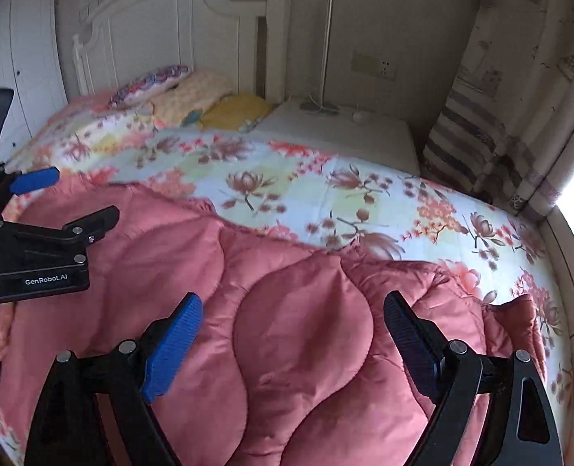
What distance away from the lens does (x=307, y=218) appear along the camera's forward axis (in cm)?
30.7

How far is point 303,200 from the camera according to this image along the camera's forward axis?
0.328 metres

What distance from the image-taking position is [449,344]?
67 millimetres

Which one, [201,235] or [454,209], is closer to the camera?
[201,235]

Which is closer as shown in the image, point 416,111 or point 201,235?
point 201,235

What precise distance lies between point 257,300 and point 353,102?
1.045m

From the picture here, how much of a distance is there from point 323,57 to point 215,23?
20.69 inches

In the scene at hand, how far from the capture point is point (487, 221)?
31.6 centimetres

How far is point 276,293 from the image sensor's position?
0.202 meters

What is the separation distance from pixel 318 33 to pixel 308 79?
8.96 inches

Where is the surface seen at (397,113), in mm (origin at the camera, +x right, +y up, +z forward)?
(487, 529, 936)

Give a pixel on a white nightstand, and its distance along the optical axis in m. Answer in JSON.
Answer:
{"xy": [344, 131], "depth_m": 0.819}

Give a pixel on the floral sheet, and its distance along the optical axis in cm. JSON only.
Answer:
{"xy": [373, 187], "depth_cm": 34.9}

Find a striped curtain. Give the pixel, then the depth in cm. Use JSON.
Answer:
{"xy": [486, 131], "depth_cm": 49.2}

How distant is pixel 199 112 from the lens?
2.858 feet

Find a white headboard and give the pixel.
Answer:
[161, 29]

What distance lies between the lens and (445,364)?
0.062 meters

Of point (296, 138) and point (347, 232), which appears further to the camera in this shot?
point (296, 138)

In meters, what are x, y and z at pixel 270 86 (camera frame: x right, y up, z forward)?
(-0.078, 0.662, 0.987)

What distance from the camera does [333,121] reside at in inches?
33.97

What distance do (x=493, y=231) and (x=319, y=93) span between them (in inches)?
36.56
